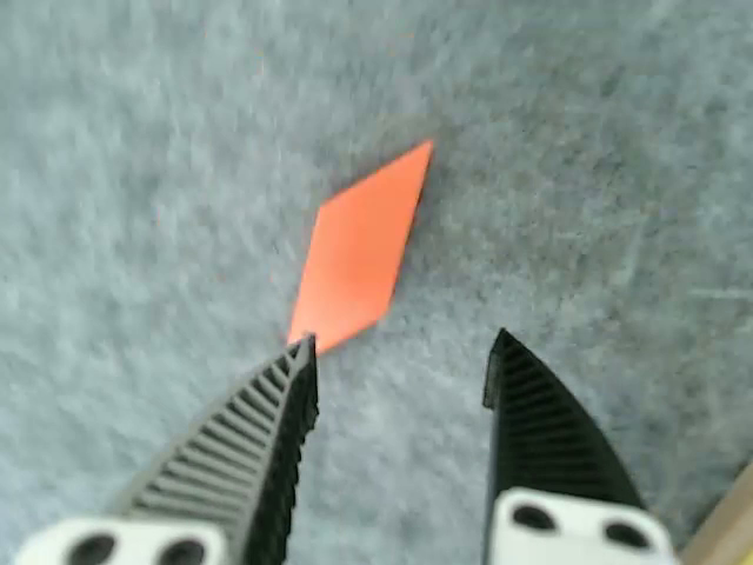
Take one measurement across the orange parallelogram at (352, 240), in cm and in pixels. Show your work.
Actual size ~ 2.5 cm
Endpoints: (313, 230), (403, 255)
Size in the image = sqrt((403 - 313)**2 + (255 - 230)**2) = 93 px
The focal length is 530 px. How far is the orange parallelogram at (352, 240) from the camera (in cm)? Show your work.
Distance = focal length * actual size / size in the image = 530 * 2.5 / 93 = 14.2 cm
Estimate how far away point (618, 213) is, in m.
0.15
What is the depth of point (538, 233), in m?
0.15
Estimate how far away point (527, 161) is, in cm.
14.6
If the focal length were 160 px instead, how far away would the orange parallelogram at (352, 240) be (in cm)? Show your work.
Distance = focal length * actual size / size in the image = 160 * 2.5 / 93 = 4.3 cm
